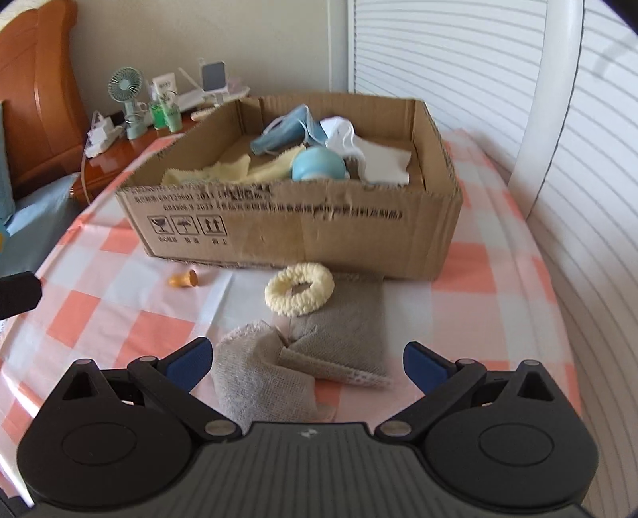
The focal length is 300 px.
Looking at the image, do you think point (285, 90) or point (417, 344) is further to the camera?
point (285, 90)

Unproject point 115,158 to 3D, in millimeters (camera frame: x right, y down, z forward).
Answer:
(-480, -281, 578)

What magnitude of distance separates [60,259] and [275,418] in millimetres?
318

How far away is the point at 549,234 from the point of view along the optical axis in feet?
0.881

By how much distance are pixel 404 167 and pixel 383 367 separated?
0.214 m

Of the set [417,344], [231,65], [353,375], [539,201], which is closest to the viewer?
[417,344]

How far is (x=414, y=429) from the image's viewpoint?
0.061 meters

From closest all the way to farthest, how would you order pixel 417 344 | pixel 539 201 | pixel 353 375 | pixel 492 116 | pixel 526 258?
pixel 417 344 < pixel 353 375 < pixel 526 258 < pixel 539 201 < pixel 492 116

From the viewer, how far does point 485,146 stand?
0.382 meters

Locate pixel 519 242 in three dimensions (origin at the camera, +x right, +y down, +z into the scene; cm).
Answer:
(20.1, -2.9, 23.4)

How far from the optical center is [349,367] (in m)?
0.161

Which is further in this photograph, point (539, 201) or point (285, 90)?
point (285, 90)

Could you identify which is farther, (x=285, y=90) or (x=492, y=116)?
(x=285, y=90)

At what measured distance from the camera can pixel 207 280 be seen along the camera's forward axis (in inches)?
8.96

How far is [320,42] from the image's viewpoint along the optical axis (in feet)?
2.465

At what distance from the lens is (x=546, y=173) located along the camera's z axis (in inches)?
9.79

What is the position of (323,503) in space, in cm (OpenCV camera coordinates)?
(0.2, 4.1, 4.1)

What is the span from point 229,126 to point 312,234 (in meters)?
0.258

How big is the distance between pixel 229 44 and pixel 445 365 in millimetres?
999

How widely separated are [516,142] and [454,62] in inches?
7.62

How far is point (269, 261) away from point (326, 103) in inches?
9.76

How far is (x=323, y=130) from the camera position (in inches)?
12.25

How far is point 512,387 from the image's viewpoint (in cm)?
7.1
